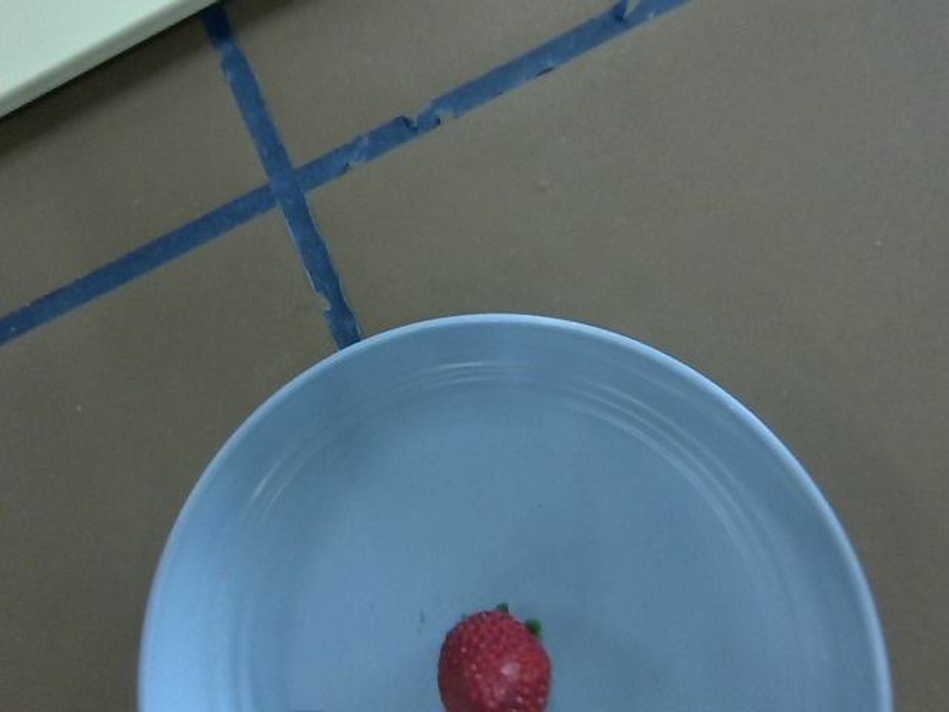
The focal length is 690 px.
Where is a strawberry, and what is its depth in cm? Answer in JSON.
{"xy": [493, 660], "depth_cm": 19.4}
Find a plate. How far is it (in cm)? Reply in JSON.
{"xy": [460, 466], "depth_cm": 21.1}
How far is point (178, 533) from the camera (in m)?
0.199
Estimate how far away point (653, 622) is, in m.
0.196
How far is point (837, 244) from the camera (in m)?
0.209
